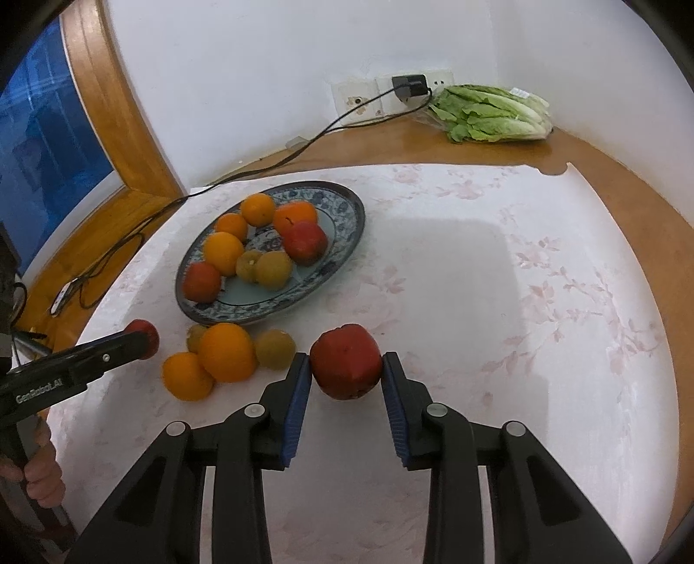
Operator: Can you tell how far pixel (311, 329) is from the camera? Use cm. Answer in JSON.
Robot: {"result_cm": 16.4}
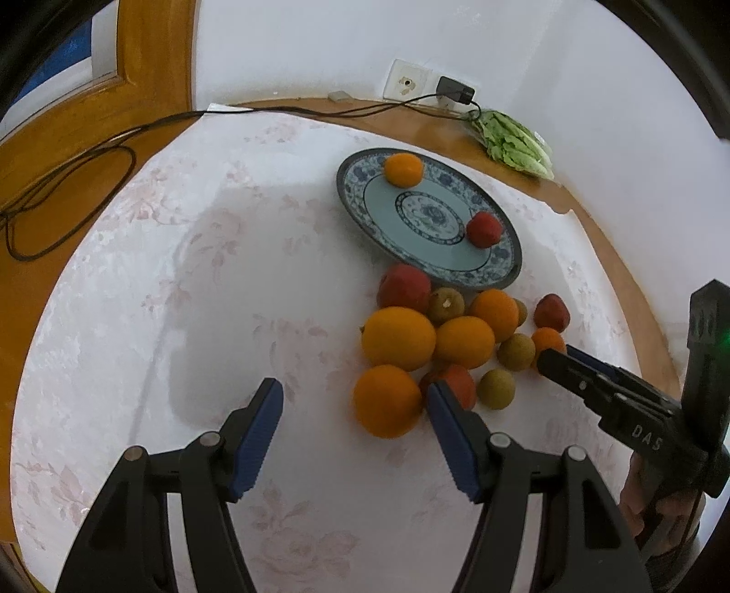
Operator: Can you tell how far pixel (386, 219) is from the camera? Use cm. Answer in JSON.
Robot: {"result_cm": 20.7}
